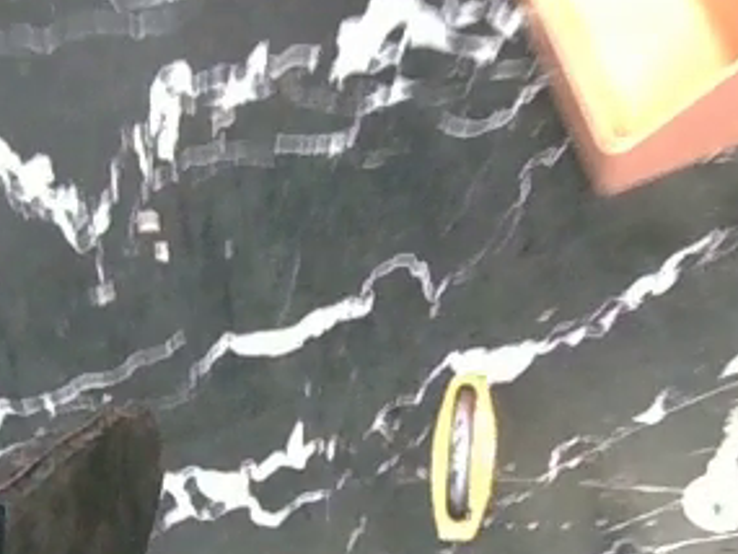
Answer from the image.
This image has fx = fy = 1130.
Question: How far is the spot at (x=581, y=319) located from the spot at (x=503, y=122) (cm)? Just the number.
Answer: 7.4

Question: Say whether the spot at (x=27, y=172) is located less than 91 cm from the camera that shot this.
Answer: Yes.

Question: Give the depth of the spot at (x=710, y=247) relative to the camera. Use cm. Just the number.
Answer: 36.7

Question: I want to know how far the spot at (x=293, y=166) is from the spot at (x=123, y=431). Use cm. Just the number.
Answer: 26.2

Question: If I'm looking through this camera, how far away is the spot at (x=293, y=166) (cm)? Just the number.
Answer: 39.5

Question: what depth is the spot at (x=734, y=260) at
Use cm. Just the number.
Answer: 36.5

